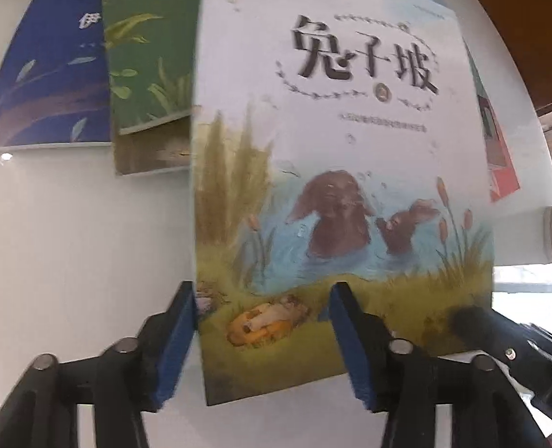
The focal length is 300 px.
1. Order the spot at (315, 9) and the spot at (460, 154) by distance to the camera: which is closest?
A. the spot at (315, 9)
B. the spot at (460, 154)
A
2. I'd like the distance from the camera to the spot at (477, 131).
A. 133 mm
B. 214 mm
A
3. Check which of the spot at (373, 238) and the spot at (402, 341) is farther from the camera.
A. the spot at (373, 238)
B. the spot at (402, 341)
A
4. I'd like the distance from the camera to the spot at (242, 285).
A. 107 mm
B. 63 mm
A
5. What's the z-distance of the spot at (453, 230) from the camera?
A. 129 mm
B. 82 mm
A
